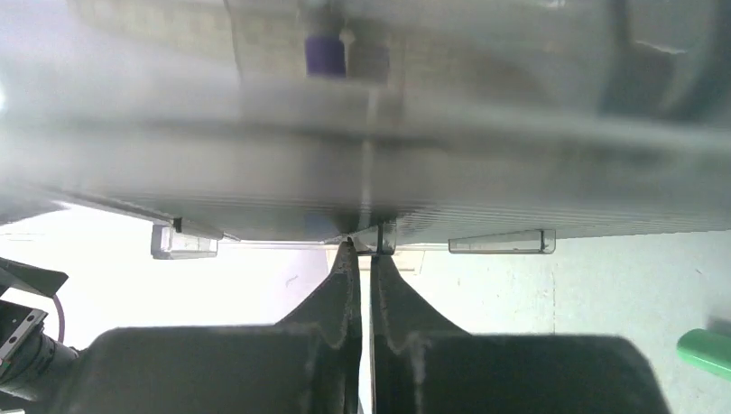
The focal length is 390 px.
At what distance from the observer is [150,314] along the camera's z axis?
0.856 metres

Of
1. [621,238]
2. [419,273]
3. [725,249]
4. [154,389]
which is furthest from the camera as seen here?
[419,273]

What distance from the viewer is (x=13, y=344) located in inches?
13.76

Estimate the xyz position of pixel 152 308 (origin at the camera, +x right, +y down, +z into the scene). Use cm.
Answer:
(-46.9, 22.2, 85.6)

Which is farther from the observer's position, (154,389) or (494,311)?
(494,311)

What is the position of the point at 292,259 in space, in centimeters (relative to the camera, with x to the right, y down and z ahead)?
(-17.0, 12.2, 91.4)

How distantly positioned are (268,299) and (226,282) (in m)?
0.101

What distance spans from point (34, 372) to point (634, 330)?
1.679 ft

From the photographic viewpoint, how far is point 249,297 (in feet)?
2.968

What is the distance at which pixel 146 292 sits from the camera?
2.787 feet

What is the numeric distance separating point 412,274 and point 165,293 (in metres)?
0.685

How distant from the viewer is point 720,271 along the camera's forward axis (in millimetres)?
117

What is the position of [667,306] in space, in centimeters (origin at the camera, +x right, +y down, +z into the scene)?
(10.6, 3.5, 13.3)

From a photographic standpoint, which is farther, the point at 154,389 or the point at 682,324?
the point at 682,324

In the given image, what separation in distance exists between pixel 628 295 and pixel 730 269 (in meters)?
0.039

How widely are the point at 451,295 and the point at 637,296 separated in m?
0.172

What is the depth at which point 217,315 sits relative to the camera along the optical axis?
2.933 feet

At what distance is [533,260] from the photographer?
208 millimetres

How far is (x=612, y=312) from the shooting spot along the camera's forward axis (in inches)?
6.17

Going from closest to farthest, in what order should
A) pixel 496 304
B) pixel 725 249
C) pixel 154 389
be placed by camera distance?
pixel 154 389 → pixel 725 249 → pixel 496 304

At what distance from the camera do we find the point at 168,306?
864 mm

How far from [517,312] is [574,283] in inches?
1.99

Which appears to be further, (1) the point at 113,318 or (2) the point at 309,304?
(1) the point at 113,318
